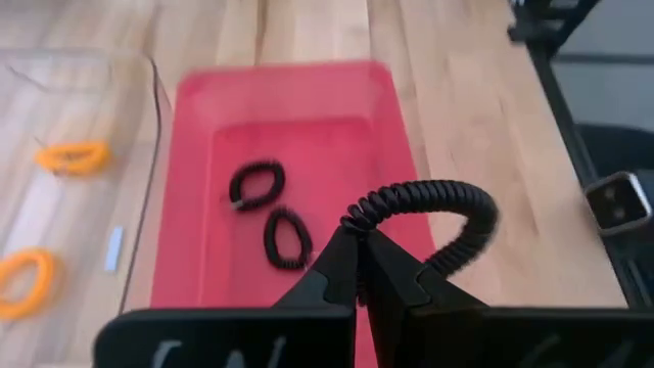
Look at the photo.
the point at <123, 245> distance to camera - 29 centimetres
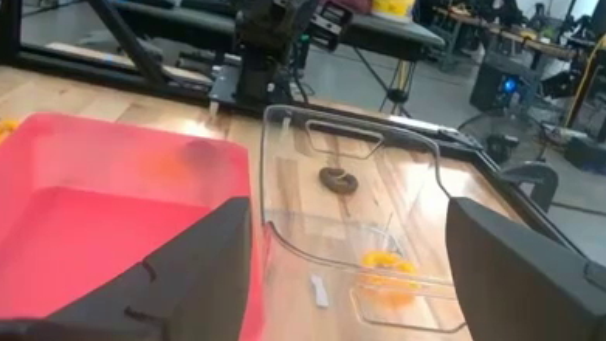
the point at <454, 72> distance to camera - 515 centimetres
